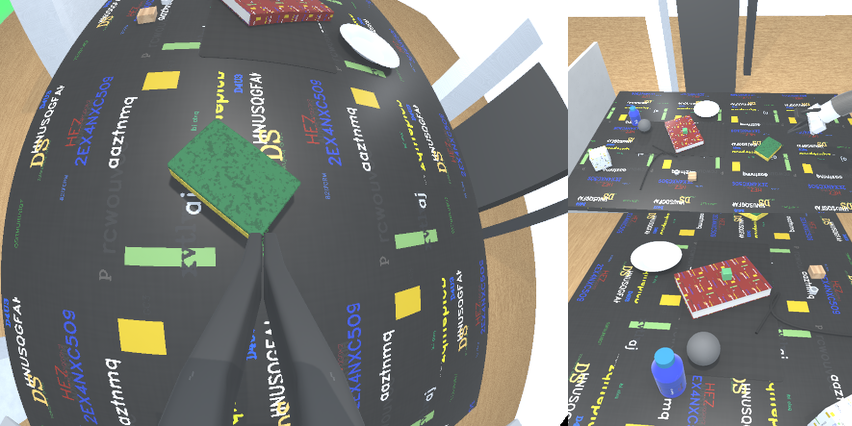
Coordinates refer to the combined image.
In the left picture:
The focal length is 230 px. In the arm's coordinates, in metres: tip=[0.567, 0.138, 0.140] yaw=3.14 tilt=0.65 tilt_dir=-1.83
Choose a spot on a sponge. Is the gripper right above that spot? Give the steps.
Sponge: at (234, 178)
Spot straight below the gripper: (241, 261)
Offset right in the image: about -0.010 m
Offset up in the image: about 0.074 m
Image right, in the arm's axes = (cos(yaw), sin(yaw)) = (cos(3.14), sin(3.14)) = (-1.000, 0.002)
Image up, in the arm's axes = (-sin(yaw), cos(yaw)) = (-0.002, -1.000)
Move = offset right * image right + offset up * image up = -0.010 * (-1.000, 0.002) + 0.074 * (-0.002, -1.000) = (0.010, -0.074) m
Target = tip + move = (0.567, 0.138) + (0.010, -0.074) = (0.577, 0.064) m
Length of the move = sqrt(0.010^2 + (-0.074)^2) = 0.075 m
Lined up (within 0.02 m)? 0.075 >= 0.02, so no
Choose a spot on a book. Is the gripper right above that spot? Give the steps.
Book: at (271, 10)
Spot straight below the gripper: (241, 261)
Offset right in the image: about 0.031 m
Offset up in the image: about 0.416 m
Image right, in the arm's axes = (cos(yaw), sin(yaw)) = (cos(3.14), sin(3.14)) = (-1.000, 0.002)
Image up, in the arm's axes = (-sin(yaw), cos(yaw)) = (-0.002, -1.000)
Move = offset right * image right + offset up * image up = 0.031 * (-1.000, 0.002) + 0.416 * (-0.002, -1.000) = (-0.032, -0.416) m
Target = tip + move = (0.567, 0.138) + (-0.032, -0.416) = (0.535, -0.278) m
Length of the move = sqrt((-0.032)^2 + (-0.416)^2) = 0.417 m
Lined up (within 0.02 m)? 0.417 >= 0.02, so no
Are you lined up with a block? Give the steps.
Block: at (147, 14)
Spot straight below the gripper: (241, 261)
Offset right in the image: about -0.192 m
Offset up in the image: about 0.390 m
Image right, in the arm's axes = (cos(yaw), sin(yaw)) = (cos(3.14), sin(3.14)) = (-1.000, 0.002)
Image up, in the arm's axes = (-sin(yaw), cos(yaw)) = (-0.002, -1.000)
Move = offset right * image right + offset up * image up = -0.192 * (-1.000, 0.002) + 0.390 * (-0.002, -1.000) = (0.191, -0.390) m
Target = tip + move = (0.567, 0.138) + (0.191, -0.390) = (0.758, -0.252) m
Length of the move = sqrt(0.191^2 + (-0.390)^2) = 0.434 m
Lined up (within 0.02 m)? 0.434 >= 0.02, so no
